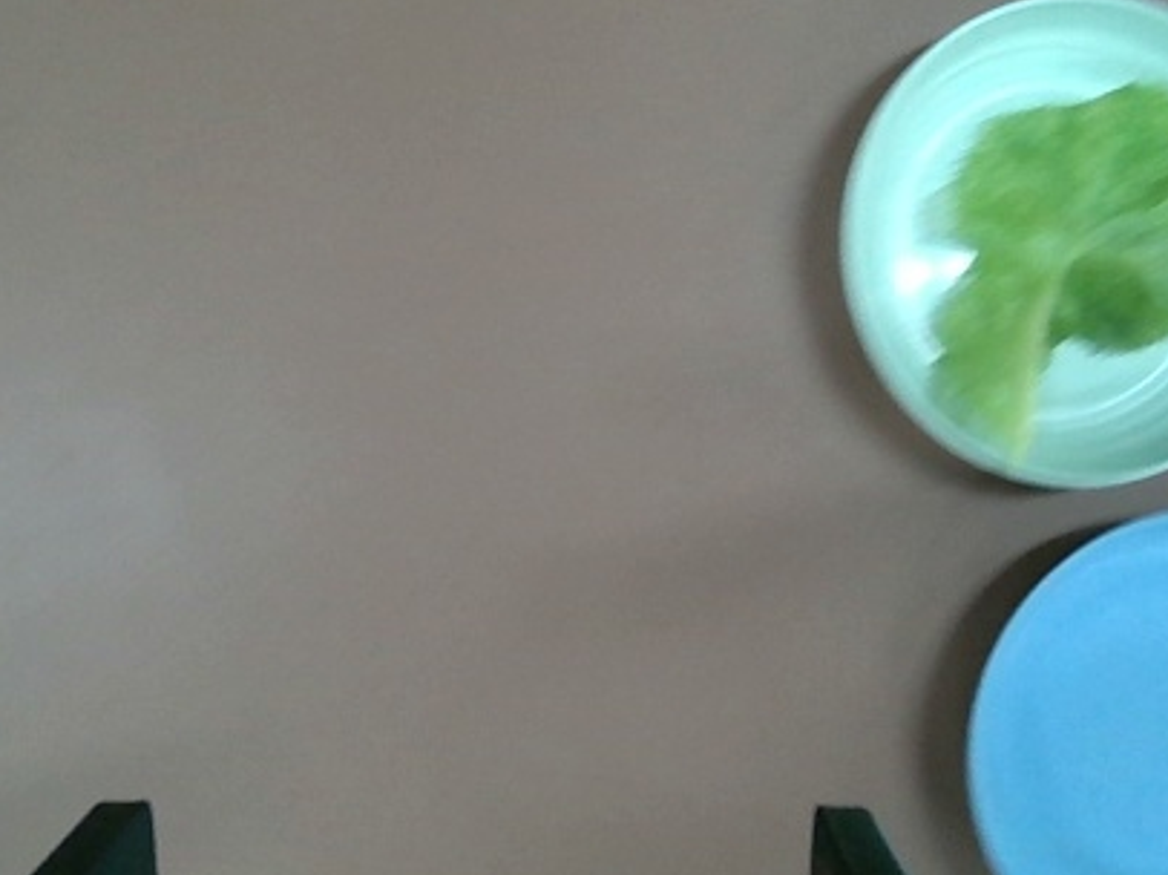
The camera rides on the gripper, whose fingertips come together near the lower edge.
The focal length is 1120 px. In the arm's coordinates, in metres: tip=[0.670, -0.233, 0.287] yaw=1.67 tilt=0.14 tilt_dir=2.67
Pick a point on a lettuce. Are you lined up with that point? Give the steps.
Lettuce: pixel (1091, 231)
Going straight down, the gripper lands at: (477, 618)
Error right in the picture ≈ 0.253 m
Error up in the picture ≈ 0.153 m
Picture right, in the arm's axes = (cos(yaw), sin(yaw)) = (cos(1.67), sin(1.67)) = (-0.099, 0.995)
Picture up, in the arm's axes = (-sin(yaw), cos(yaw)) = (-0.995, -0.099)
Move = error right × picture right + error up × picture up = 0.253 × (-0.099, 0.995) + 0.153 × (-0.995, -0.099) = (-0.177, 0.237) m
Goal = tip + move = (0.670, -0.233) + (-0.177, 0.237) = (0.493, 0.004) m
Length of the move = √((-0.177)² + 0.237²) = 0.296 m
Lined up (within 0.02 m)? 0.296 ≥ 0.02, so no
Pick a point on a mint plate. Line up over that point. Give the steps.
Mint plate: pixel (893, 292)
Going straight down, the gripper lands at: (477, 618)
Error right in the picture ≈ 0.172 m
Error up in the picture ≈ 0.130 m
Picture right, in the arm's axes = (cos(yaw), sin(yaw)) = (cos(1.67), sin(1.67)) = (-0.099, 0.995)
Picture up, in the arm's axes = (-sin(yaw), cos(yaw)) = (-0.995, -0.099)
Move = error right × picture right + error up × picture up = 0.172 × (-0.099, 0.995) + 0.130 × (-0.995, -0.099) = (-0.146, 0.158) m
Goal = tip + move = (0.670, -0.233) + (-0.146, 0.158) = (0.524, -0.075) m
Length of the move = √((-0.146)² + 0.158²) = 0.215 m
Lined up before moving (within 0.02 m)? 0.215 ≥ 0.02, so no
